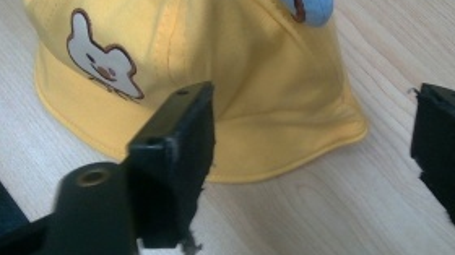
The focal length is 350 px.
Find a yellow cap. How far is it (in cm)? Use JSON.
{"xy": [179, 36], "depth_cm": 13.5}
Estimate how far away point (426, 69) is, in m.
0.263
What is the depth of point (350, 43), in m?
0.263
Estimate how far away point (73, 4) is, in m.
0.150
